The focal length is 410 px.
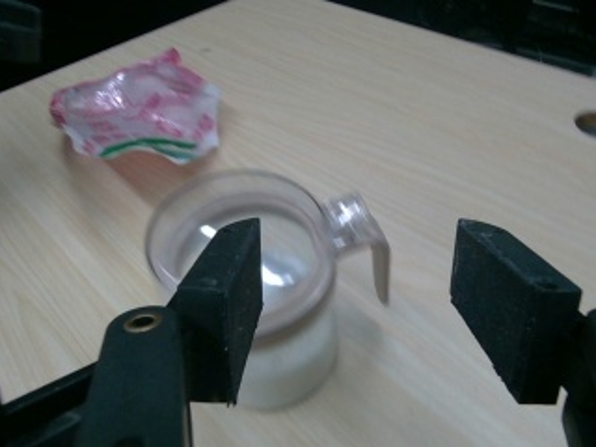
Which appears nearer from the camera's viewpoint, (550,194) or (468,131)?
(550,194)

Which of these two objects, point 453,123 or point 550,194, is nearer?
point 550,194

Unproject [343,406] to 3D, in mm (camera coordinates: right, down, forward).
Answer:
(25, 100, 219)

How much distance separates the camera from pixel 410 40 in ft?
1.67

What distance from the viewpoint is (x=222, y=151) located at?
1.250 feet

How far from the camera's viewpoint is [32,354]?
0.851 ft

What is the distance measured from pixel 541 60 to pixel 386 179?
5.392 feet

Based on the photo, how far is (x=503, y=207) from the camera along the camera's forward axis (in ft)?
1.00

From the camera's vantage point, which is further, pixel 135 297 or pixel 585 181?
pixel 585 181

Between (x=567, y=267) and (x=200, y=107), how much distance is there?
31.9 centimetres

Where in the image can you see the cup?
(293,358)

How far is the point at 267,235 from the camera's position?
207 millimetres

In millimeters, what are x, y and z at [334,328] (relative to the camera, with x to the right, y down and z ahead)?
(22, 63, 241)

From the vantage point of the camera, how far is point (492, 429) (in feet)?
0.67

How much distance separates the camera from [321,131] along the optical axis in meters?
0.39

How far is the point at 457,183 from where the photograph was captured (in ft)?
1.07

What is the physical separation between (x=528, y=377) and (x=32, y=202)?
39.3 centimetres

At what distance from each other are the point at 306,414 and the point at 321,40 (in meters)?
0.46
